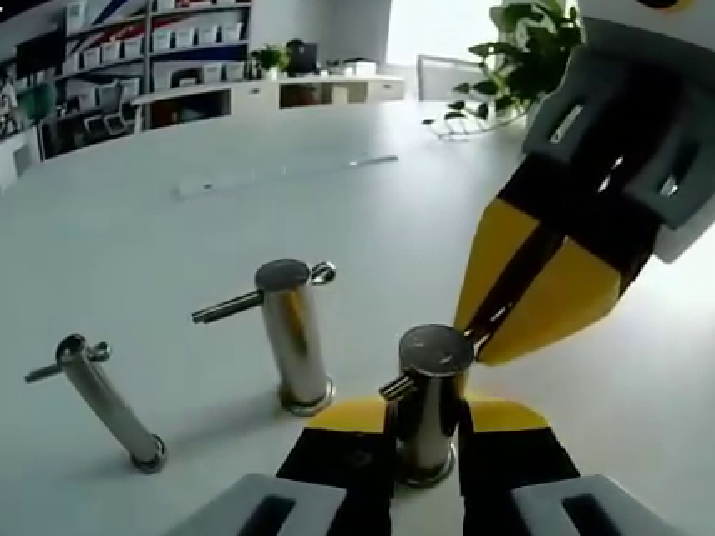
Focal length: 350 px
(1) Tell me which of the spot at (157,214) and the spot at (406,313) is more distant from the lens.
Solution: the spot at (157,214)
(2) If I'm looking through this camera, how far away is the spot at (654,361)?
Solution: 148 mm
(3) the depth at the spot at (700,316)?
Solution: 172 mm
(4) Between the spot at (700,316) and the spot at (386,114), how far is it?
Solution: 831 mm
